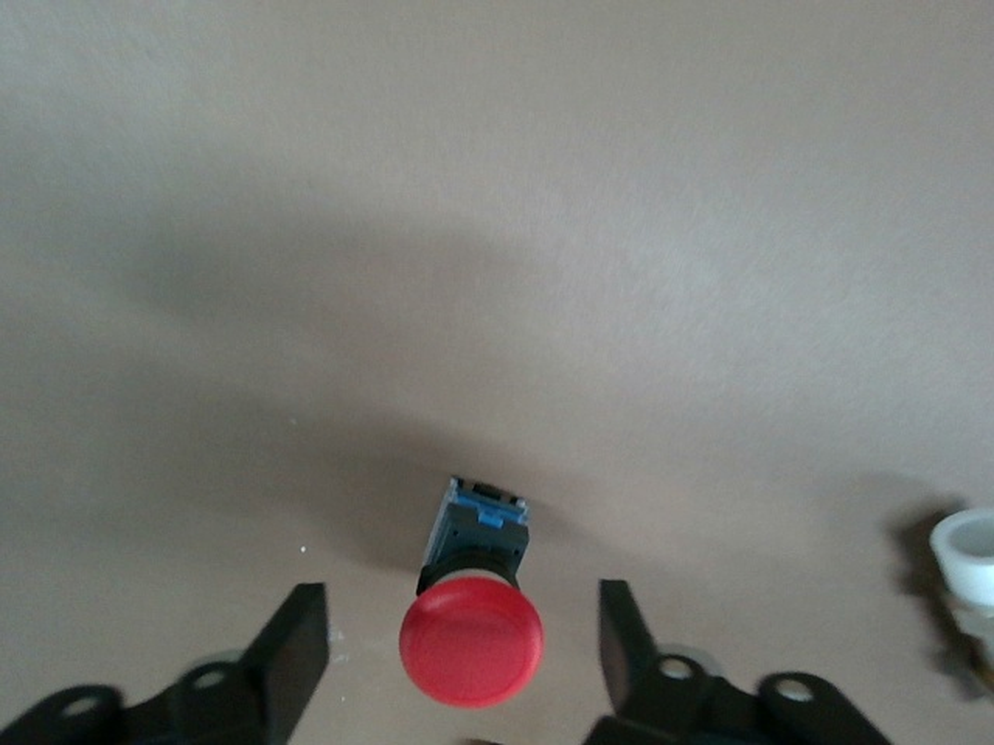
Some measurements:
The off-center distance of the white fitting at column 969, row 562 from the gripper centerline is 0.172m to the right.
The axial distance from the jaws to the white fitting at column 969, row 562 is 0.043m.
